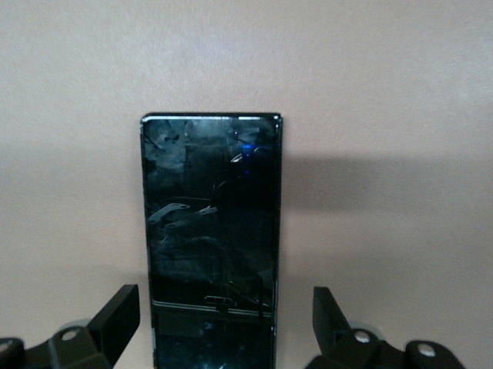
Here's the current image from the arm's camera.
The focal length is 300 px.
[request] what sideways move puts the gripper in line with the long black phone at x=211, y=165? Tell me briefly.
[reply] About 0.3 inches left, I think.
